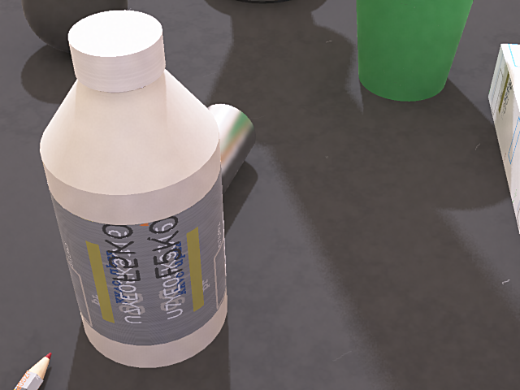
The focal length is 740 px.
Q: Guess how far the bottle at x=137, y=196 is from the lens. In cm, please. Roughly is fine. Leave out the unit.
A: 24
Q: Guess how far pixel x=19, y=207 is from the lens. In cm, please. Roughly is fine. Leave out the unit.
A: 38
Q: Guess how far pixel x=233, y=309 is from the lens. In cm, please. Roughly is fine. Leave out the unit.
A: 33
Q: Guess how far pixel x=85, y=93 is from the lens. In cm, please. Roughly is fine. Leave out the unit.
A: 24
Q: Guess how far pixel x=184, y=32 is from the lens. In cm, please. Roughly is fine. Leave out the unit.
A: 51
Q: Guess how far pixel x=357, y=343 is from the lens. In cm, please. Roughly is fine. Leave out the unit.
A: 32
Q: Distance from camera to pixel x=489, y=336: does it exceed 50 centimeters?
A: no
